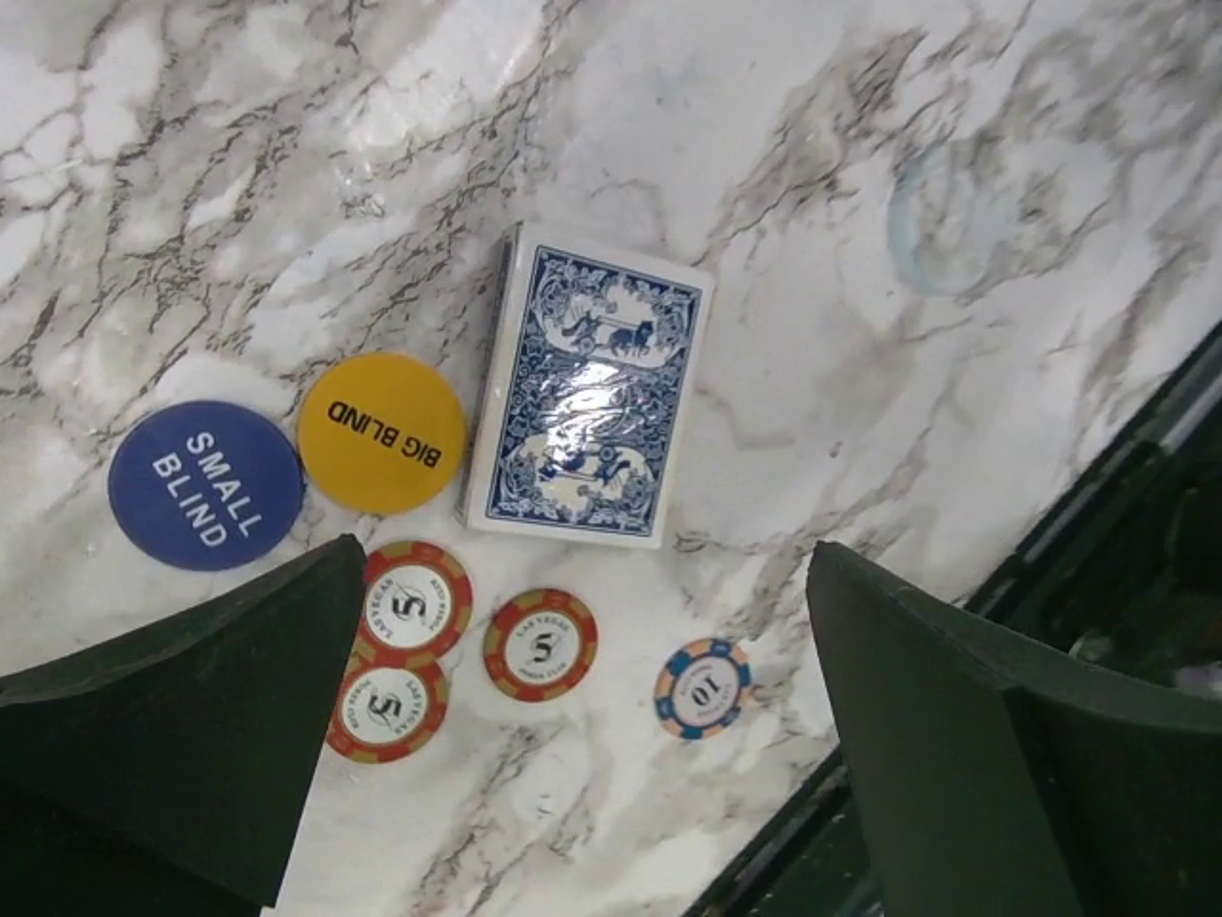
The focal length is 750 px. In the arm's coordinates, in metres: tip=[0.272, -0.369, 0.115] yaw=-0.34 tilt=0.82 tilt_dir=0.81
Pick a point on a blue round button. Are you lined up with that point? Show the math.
Blue round button: pixel (205, 476)
Going straight down, the gripper lands at: (490, 496)
Gap right in the picture ≈ -0.075 m
Gap up in the picture ≈ 0.009 m
Picture right, in the arm's axes = (cos(yaw), sin(yaw)) = (cos(-0.34), sin(-0.34)) = (0.943, -0.333)
Picture up, in the arm's axes = (-sin(yaw), cos(yaw)) = (0.333, 0.943)
Move = gap right * picture right + gap up * picture up = -0.075 * (0.943, -0.333) + 0.009 * (0.333, 0.943) = (-0.068, 0.033) m
New position = tip + move = (0.272, -0.369) + (-0.068, 0.033) = (0.204, -0.336) m
Distance to move = sqrt((-0.068)^2 + 0.033^2) = 0.076 m
Lined up (within 0.02 m)? 0.076 >= 0.02, so no
